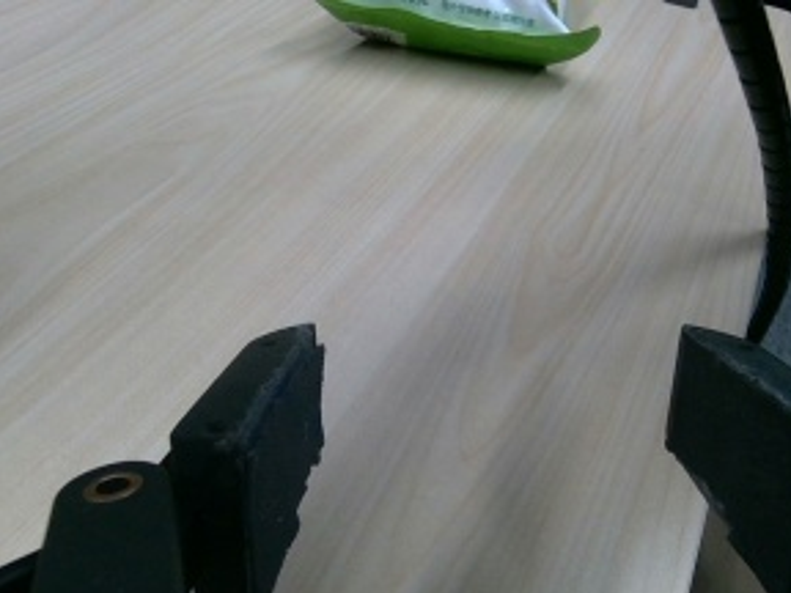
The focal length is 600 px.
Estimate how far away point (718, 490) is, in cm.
8.9
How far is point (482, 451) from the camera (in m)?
0.177
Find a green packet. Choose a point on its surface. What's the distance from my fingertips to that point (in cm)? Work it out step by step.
Where the fingertips would meet: pixel (496, 369), depth ≈ 11.4 cm
Green packet: pixel (506, 31), depth ≈ 28.8 cm
Ahead = object depth − fingertip depth = 28.8 − 11.4 = 17.4 cm
Right of the fingertips ≈ 2.0 cm
Down from the fingertips ≈ -15.2 cm
Total distance = √(ahead² + right² + down²) = √(17.4² + 2.0² + (-15.2)²) = 23.2 cm
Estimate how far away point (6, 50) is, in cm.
29.6
